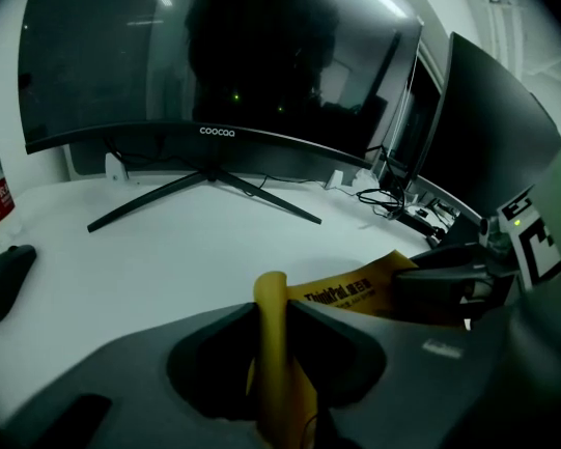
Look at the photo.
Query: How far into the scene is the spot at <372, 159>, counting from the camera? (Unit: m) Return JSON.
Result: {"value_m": 0.299}
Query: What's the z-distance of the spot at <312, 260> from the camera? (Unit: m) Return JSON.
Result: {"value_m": 0.181}
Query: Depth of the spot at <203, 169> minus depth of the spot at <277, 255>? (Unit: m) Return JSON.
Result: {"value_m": 0.074}
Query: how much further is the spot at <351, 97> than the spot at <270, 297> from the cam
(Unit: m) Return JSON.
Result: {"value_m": 0.097}
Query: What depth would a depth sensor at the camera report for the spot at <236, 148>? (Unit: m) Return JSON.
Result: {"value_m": 0.284}
